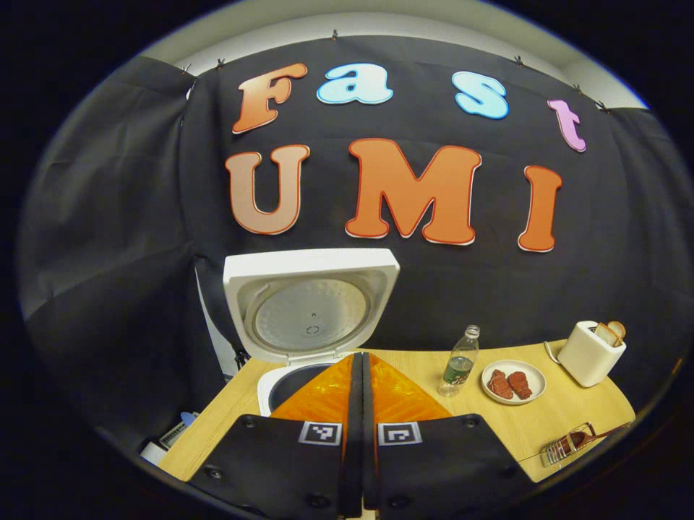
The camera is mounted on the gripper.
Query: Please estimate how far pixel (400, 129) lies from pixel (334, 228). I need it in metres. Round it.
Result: Somewhere around 0.36 metres.
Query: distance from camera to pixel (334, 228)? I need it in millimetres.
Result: 623 millimetres or so.
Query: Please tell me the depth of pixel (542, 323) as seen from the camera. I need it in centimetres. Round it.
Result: That's 57 centimetres.
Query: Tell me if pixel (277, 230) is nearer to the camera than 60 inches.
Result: yep
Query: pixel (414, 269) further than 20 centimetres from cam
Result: yep
